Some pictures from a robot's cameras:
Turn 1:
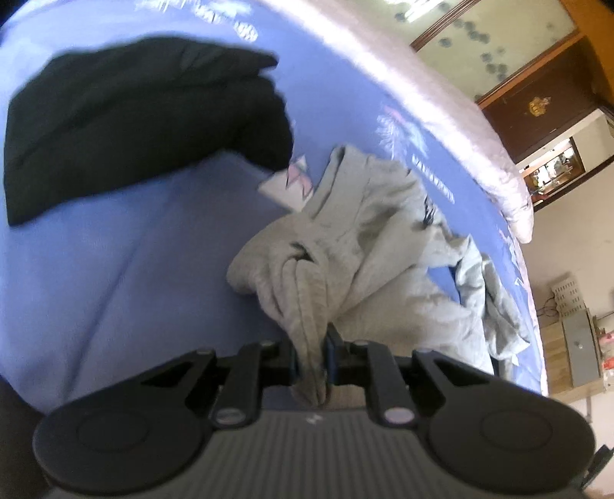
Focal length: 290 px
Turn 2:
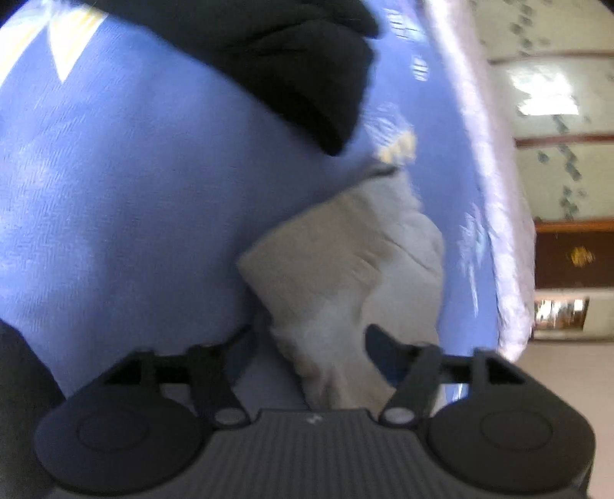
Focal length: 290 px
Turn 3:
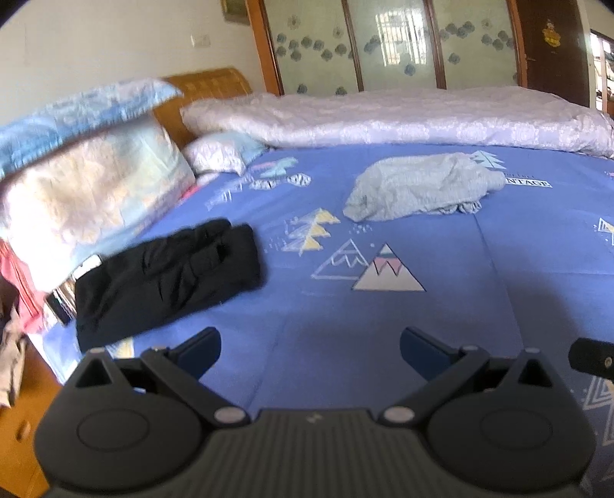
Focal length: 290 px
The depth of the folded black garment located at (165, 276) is 33.3 cm.
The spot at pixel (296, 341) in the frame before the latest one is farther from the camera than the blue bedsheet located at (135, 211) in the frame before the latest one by 4.1 cm.
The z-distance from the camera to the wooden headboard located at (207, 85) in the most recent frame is 119.9 cm.
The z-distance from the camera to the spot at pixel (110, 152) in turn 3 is 50.4 cm.
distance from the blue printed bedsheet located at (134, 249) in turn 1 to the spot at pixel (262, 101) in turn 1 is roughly 17.9 cm
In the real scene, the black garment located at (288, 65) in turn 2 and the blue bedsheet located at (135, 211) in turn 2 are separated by 10.9 cm, point to point.
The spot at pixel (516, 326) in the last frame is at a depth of 22.8 cm.
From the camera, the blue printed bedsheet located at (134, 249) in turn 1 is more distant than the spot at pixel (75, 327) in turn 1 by 4.5 cm.
